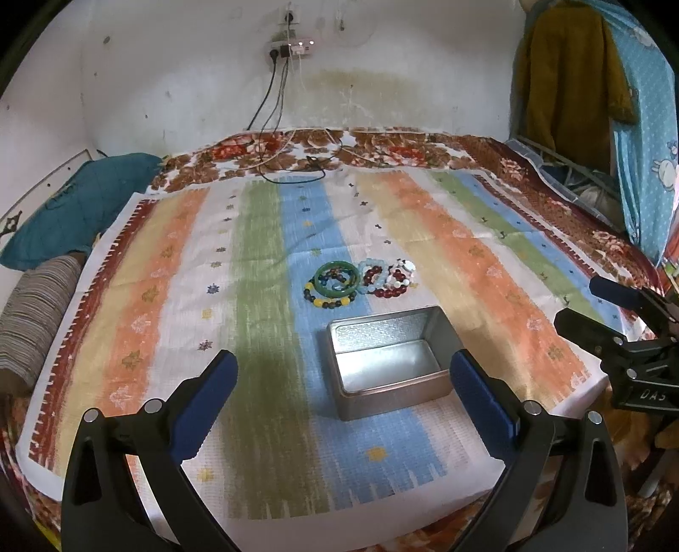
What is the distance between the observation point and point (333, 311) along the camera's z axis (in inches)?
14.99

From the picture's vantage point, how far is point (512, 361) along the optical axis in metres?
0.306

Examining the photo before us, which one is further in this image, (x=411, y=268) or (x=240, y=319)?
(x=411, y=268)

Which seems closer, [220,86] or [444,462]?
[444,462]

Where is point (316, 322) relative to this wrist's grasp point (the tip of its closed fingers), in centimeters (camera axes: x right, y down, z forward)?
(-3.8, 2.5, 23.2)

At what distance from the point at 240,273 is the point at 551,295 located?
1.998 feet

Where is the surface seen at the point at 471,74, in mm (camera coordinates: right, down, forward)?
(609, -978, 843)

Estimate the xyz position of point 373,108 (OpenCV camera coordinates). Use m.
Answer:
(0.125, -0.727, 0.928)

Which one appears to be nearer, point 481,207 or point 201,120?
point 481,207

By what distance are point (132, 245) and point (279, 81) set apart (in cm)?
78.9

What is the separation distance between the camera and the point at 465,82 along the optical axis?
2.858 ft

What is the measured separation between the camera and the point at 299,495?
18.5 cm

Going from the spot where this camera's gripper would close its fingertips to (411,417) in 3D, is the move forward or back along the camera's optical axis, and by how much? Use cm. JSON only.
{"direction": "forward", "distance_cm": 12.8}

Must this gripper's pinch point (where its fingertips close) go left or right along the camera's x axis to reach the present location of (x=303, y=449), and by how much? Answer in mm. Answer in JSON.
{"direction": "left", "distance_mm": 41}

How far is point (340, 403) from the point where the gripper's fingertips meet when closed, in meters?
0.136

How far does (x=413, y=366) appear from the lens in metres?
0.311

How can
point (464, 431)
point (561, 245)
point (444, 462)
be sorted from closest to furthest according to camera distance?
point (444, 462) < point (464, 431) < point (561, 245)

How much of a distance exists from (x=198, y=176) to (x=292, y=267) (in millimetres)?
604

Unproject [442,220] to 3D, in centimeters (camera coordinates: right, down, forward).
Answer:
(24.0, -14.5, 59.5)

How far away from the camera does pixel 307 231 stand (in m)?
0.530

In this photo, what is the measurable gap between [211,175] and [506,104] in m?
1.452

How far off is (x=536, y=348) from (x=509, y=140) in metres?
1.284

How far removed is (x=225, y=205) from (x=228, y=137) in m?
0.494

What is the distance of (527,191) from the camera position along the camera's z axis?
0.853 metres

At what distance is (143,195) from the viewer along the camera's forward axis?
654 mm

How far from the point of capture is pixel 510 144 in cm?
104.5

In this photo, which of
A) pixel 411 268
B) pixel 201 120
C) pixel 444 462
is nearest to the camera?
pixel 444 462
